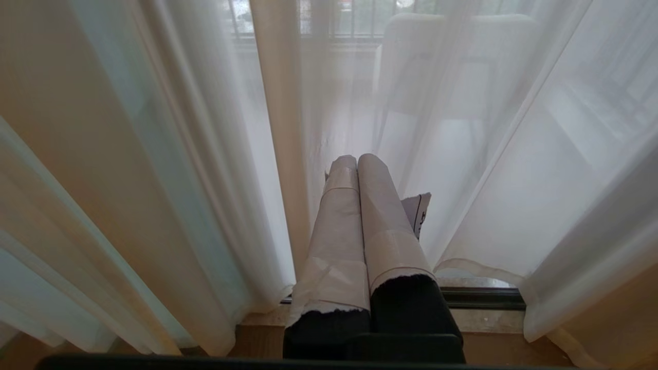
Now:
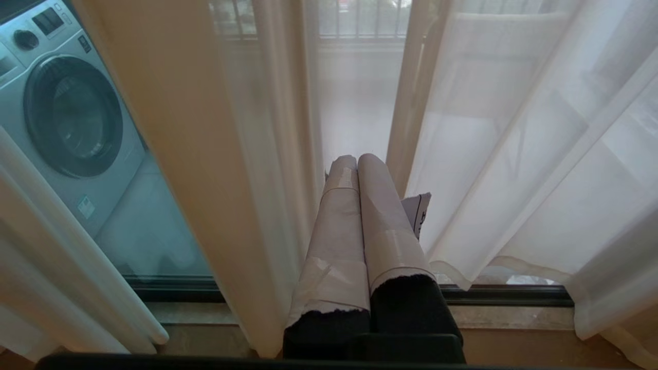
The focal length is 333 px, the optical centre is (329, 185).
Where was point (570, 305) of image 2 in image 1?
[522, 308]
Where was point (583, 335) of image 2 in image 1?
[530, 338]
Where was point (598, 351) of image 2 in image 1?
[545, 355]
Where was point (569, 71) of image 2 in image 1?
[469, 77]
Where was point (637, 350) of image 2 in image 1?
[581, 353]
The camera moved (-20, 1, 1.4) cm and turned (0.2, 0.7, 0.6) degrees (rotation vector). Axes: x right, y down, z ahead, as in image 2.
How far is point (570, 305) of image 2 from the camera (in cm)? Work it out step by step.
In image 1: (522, 308)
Lens distortion: small
Without the rotation = (522, 308) rotated by (-0.2, -0.7, -0.6) degrees = (518, 306)
Parallax in x = 518 - 570 = -52 px
Pixels from centre = 518 - 329 = 189 px
Depth = (focal length × move right - pixels from centre × move ahead) / parallax = (333 × (-20) - 189 × 1.4) / (-52) = (-6660 - 264.6) / (-52) = -6924.6 / (-52) = 133.2 cm
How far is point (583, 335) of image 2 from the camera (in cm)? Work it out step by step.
In image 1: (530, 338)
Lens distortion: small
Without the rotation = (530, 338) rotated by (-0.2, -0.7, -0.6) degrees = (526, 336)
Parallax in x = 526 - 583 = -57 px
Pixels from centre = 526 - 329 = 197 px
Depth = (focal length × move right - pixels from centre × move ahead) / parallax = (333 × (-20) - 197 × 1.4) / (-57) = (-6660 - 275.8) / (-57) = -6935.8 / (-57) = 121.7 cm
